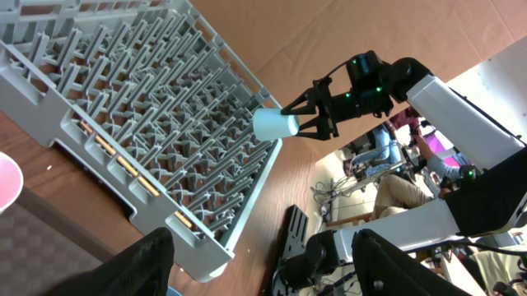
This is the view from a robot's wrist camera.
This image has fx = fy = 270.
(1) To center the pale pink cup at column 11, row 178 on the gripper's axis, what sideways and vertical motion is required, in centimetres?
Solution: 25.3 centimetres to the left and 7.1 centimetres down
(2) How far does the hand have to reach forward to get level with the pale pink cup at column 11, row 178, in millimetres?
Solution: 153 millimetres
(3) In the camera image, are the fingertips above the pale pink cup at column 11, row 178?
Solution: no
